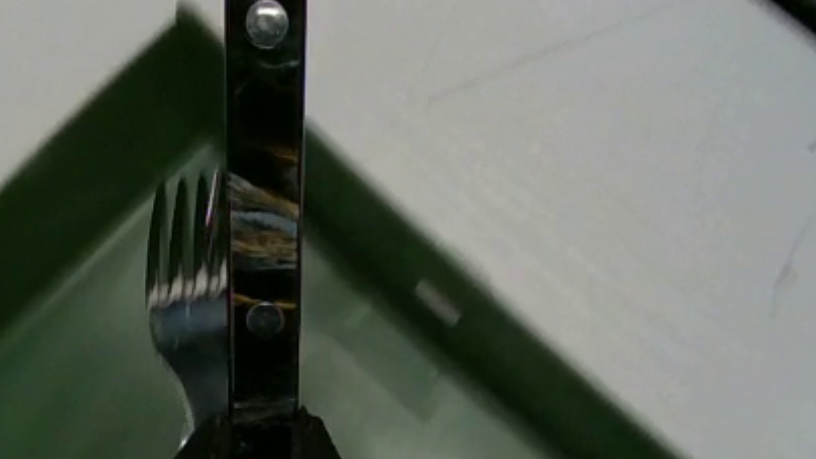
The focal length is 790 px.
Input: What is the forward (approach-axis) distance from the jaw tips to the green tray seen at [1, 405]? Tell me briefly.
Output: Approx. 2.0 inches.
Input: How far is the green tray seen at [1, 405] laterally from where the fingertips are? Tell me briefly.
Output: Approximately 3.2 inches to the left.
